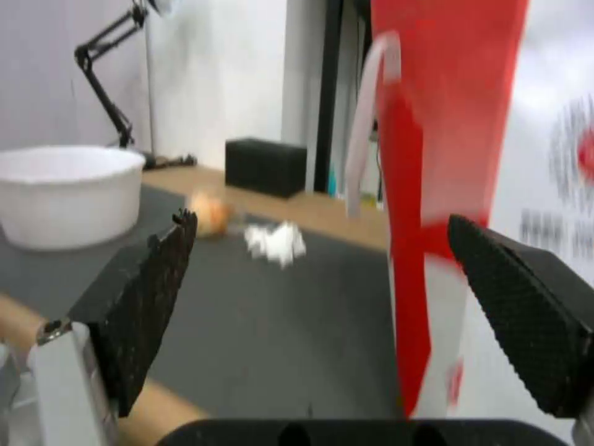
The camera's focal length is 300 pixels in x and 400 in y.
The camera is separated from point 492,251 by 9.5 cm.
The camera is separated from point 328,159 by 100.3 cm.
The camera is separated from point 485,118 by 18.3 cm.
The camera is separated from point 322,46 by 100.5 cm.
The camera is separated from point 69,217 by 46.0 cm.
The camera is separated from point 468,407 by 19.7 cm.
